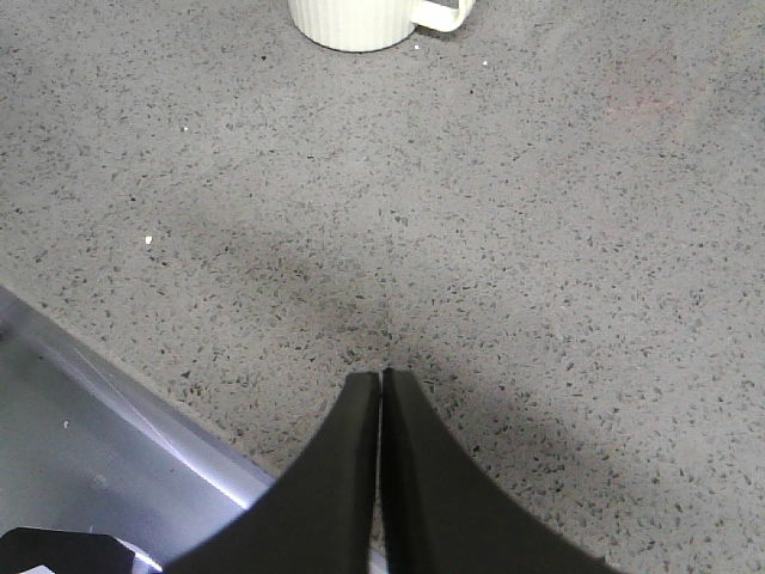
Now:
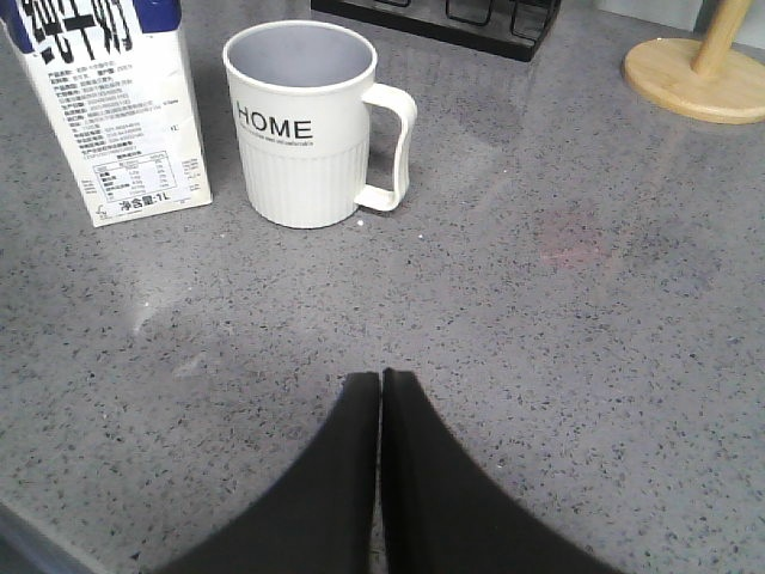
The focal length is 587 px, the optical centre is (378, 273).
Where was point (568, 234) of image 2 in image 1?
[656, 65]
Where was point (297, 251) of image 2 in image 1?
[345, 77]
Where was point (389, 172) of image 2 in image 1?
out of view
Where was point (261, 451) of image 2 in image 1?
[310, 282]
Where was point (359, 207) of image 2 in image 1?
[416, 27]
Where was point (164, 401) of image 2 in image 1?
[209, 229]
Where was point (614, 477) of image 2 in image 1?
[690, 323]
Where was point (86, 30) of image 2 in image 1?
out of view
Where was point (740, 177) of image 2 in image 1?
out of view
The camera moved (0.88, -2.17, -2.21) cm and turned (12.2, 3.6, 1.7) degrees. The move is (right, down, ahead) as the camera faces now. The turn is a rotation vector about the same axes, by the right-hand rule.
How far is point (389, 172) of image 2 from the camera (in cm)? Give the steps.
In image 1: out of view, so can't triangulate
Depth by eye ~ 41.2 cm
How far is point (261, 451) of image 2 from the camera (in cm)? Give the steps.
In image 1: (310, 282)
Lens distortion: small
With the camera's turn undone = (310, 282) rotated by (-12.2, -3.6, -1.7) degrees = (272, 413)
Disparity in y = 413 - 451 = -38 px
Pixels from centre = 413 - 273 = 140 px
Depth = (focal length * move down - pixels from centre * move ahead) / disparity = (587 * (-2.17) - 140 * (-2.21)) / (-38) = (-1273.79 - (-309.4)) / (-38) = -964.39 / (-38) = 25.4 cm
